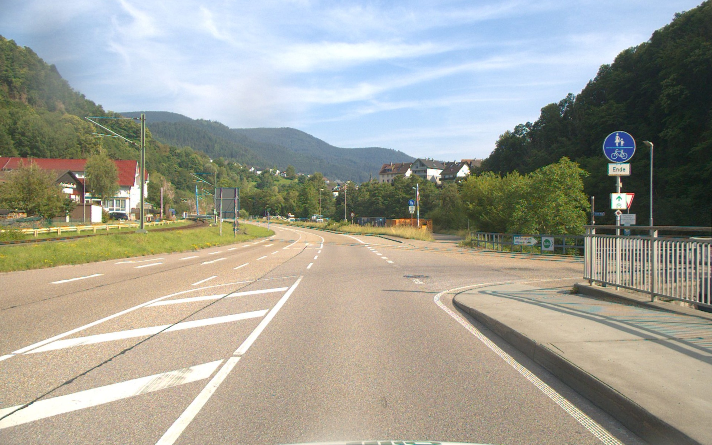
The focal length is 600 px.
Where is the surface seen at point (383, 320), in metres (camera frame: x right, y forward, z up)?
(0.35, 9.53, -1.53)

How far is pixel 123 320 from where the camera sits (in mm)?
9372

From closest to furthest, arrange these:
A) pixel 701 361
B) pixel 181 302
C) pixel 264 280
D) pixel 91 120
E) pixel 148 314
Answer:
pixel 701 361 → pixel 148 314 → pixel 181 302 → pixel 264 280 → pixel 91 120

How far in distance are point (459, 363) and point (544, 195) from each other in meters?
42.4

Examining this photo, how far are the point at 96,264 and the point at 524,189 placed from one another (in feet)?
106

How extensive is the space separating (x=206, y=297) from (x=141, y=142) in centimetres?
2872

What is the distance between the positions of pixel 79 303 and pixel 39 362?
541cm

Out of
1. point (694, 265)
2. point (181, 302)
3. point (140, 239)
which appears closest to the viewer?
point (694, 265)

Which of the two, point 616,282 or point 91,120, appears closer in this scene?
point 616,282

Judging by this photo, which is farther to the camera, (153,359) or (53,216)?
(53,216)

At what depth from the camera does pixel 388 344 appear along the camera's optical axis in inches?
298

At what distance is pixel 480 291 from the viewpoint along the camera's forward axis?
1321 centimetres

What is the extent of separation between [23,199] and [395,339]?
65057mm

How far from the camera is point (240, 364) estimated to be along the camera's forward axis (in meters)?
6.50

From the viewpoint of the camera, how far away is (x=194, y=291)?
1351 centimetres

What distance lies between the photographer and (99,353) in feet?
23.2

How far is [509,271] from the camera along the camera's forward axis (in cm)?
2016

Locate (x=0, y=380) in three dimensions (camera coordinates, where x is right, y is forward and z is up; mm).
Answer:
(-3488, 5776, -1486)

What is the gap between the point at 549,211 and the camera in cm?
4661

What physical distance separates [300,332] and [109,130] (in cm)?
3372

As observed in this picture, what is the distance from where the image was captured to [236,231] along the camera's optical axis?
58348mm

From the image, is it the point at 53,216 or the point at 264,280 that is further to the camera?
the point at 53,216

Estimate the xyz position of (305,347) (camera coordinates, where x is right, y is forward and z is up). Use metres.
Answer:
(-0.69, 7.38, -1.51)
